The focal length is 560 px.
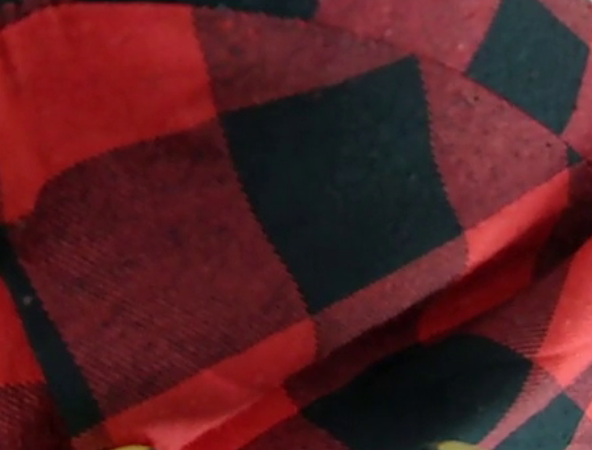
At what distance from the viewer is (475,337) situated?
12.0cm

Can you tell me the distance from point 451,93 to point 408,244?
0.03 m

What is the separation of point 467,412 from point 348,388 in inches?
1.06

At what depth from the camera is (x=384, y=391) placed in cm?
11.6

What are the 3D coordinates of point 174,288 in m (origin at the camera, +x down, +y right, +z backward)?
(0.010, -0.020, -0.090)

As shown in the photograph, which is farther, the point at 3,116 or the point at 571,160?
the point at 571,160

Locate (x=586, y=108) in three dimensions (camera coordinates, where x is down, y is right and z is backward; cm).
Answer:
(-2.7, 7.1, -11.9)

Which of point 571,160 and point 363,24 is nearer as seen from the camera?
point 363,24

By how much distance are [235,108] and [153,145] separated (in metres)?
0.01

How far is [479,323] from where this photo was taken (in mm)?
122

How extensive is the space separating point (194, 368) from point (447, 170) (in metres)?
0.06

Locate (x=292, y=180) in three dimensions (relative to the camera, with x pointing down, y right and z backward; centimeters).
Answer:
(-0.8, -0.1, -9.5)

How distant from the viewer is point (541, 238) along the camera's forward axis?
0.421 ft

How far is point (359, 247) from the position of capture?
0.10 m

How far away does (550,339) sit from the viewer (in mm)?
118

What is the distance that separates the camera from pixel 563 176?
12.3 centimetres

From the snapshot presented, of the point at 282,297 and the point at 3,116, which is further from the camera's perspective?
the point at 282,297

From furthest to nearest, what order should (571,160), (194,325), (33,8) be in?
(571,160)
(194,325)
(33,8)

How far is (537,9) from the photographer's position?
10.2 centimetres

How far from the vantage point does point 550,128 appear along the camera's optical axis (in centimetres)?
11.6

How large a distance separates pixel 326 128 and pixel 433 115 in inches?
0.88

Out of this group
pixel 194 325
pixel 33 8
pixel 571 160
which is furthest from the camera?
pixel 571 160
